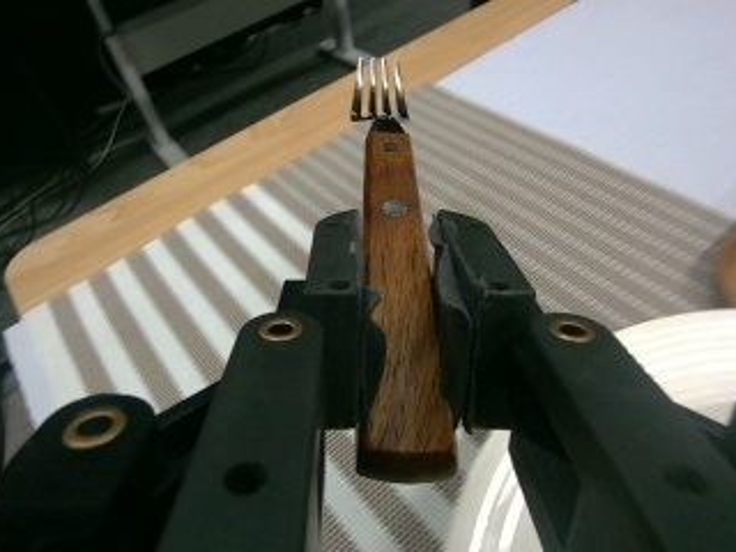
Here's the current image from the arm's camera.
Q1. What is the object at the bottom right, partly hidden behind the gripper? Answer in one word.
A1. Plate

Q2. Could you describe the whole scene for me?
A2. A black gripper with brass-colored rings at its joints grips the wooden handle of a metal fork, with the tines pointing away from the camera. Below it are a striped placemat and part of a white plate on a light wood table. In the dim background there are metal legs and some cables on the floor.

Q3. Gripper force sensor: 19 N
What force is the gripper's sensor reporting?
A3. 19 N

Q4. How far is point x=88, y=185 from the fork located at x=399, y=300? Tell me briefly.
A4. Between point x=88, y=185 and the fork located at x=399, y=300, the distance is 67.0in.

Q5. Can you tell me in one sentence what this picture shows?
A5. A black robotic gripper is holding a fork by its wooden handle above a table with a striped placemat.

